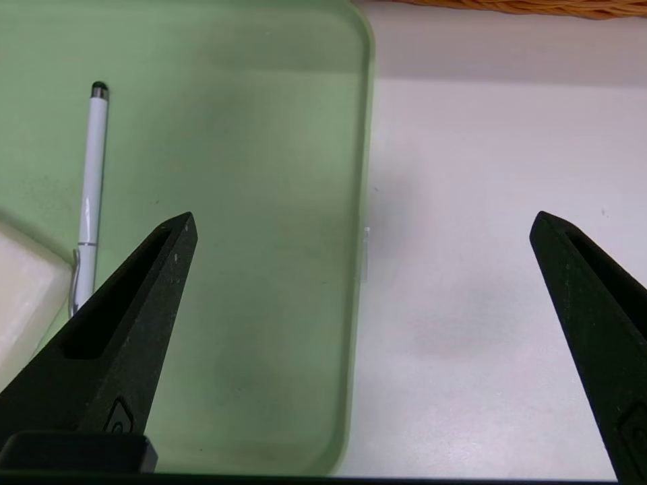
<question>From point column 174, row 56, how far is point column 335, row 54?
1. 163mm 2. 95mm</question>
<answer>2. 95mm</answer>
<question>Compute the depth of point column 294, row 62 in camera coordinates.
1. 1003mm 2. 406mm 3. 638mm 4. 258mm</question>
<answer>4. 258mm</answer>
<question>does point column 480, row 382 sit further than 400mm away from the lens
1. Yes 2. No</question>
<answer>2. No</answer>
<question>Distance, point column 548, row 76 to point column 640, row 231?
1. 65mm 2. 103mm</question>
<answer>2. 103mm</answer>
